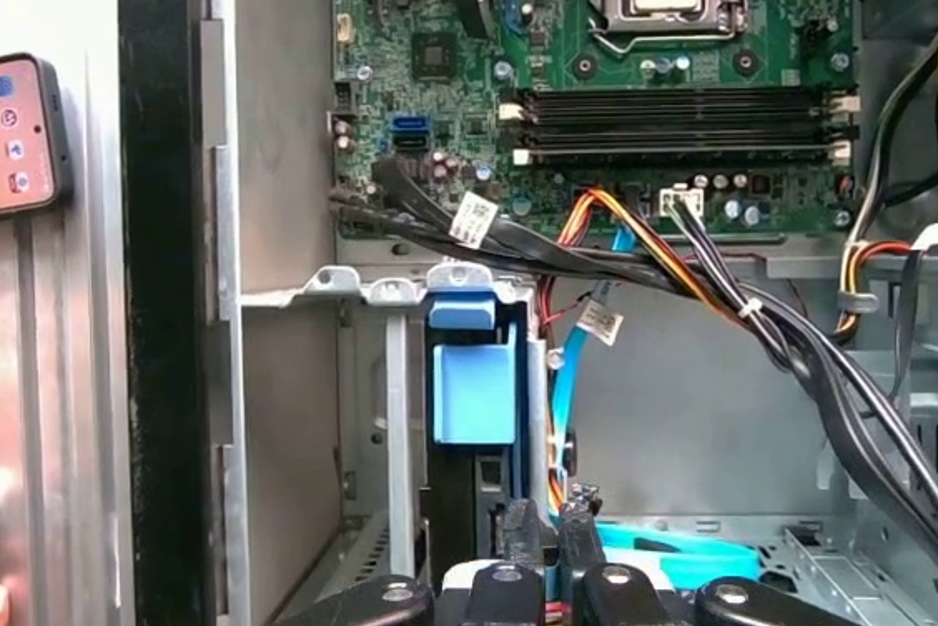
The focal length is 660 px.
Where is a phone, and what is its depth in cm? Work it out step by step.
Position in the image: (14, 139)
Edges: (22, 55), (22, 208)
Span in pixels = 208 - 55 = 153 px
Physical span: about 7.7 cm
Distance = focal length * physical span / span in pixels = 660 * 7.7 / 153 = 33.2 cm
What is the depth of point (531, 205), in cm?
31.1
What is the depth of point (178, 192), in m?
0.159
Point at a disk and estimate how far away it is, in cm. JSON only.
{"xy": [473, 388], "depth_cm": 17.5}
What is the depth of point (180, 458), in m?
0.161
